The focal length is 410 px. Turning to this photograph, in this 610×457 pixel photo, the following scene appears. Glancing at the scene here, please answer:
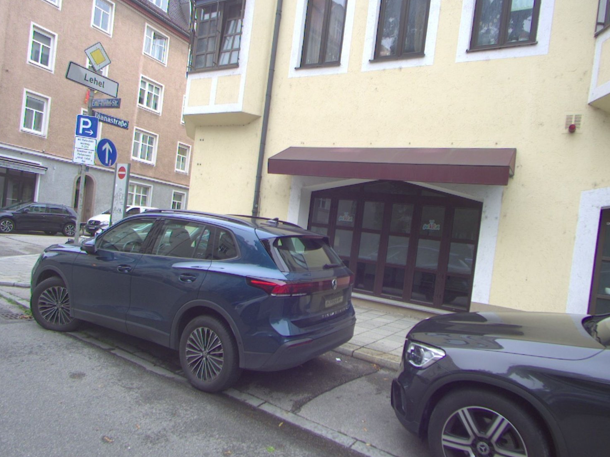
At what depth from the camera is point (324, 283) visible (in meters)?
4.04

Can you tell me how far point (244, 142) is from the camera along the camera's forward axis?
10553 mm

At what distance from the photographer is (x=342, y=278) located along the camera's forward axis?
14.1 feet

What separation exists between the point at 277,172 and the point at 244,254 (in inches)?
212

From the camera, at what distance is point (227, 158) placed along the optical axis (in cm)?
1080

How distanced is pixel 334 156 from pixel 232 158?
10.7 feet

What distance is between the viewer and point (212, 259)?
402 cm

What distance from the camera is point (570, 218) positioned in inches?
270

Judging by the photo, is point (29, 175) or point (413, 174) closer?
point (413, 174)

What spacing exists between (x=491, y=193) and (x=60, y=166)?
23801 mm

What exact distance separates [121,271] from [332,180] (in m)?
5.53

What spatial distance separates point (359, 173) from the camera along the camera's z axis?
800 centimetres

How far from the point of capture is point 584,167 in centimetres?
680

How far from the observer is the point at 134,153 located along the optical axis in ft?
93.2

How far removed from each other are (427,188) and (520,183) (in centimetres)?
182

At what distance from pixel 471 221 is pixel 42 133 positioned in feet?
73.9

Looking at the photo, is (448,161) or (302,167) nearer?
(448,161)

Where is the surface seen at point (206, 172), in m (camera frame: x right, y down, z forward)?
(-2.63, -1.44, 11.16)

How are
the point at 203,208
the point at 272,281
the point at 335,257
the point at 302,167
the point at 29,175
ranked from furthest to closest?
the point at 29,175 → the point at 203,208 → the point at 302,167 → the point at 335,257 → the point at 272,281

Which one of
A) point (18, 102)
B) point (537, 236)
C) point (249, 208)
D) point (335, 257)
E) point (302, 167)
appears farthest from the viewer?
point (18, 102)

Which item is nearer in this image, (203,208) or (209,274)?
(209,274)

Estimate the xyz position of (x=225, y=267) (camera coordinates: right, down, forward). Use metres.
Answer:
(-0.75, 0.36, 3.90)

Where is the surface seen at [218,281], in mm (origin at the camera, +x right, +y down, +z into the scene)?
(-807, 474, 3831)
